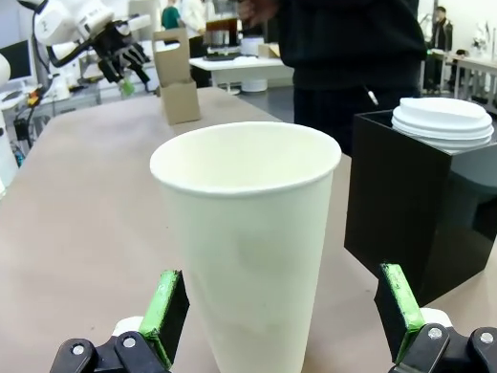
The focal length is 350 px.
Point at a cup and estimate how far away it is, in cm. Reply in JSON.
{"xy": [249, 239], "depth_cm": 13.3}
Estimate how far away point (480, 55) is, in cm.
416.9
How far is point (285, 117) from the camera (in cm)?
395.8
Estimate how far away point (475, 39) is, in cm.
407.2
